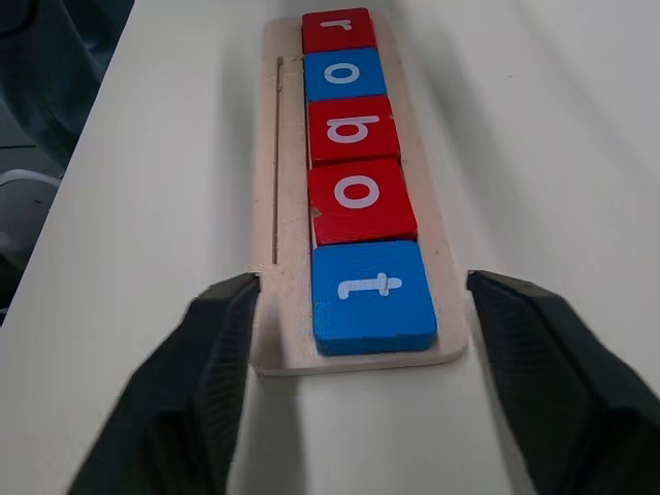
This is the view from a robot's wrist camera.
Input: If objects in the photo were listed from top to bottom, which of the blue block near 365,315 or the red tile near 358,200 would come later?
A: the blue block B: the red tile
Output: A
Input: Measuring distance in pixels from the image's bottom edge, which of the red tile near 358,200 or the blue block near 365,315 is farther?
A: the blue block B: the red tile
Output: B
